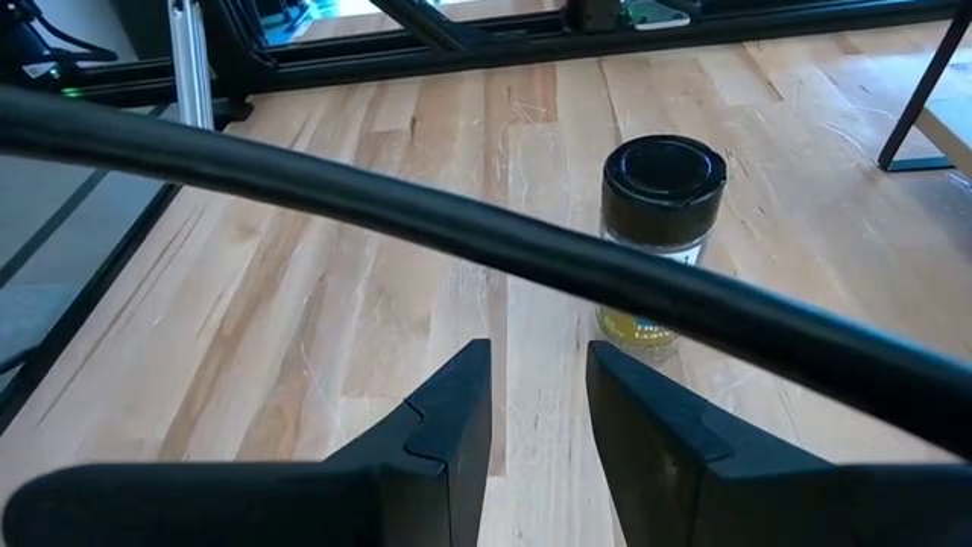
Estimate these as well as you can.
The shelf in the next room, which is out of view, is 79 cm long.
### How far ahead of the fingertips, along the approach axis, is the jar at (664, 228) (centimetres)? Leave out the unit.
7.3

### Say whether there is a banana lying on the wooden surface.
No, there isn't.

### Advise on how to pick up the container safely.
Grip it gently around its sides and keep it upright as you lift, steering clear of the bar that crosses in front of it.

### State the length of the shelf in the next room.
The shelf in the next room is 79 cm long.

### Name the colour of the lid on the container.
The lid is black.

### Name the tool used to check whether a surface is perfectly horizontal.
A spirit level.

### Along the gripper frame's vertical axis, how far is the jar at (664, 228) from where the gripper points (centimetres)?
1.1 up

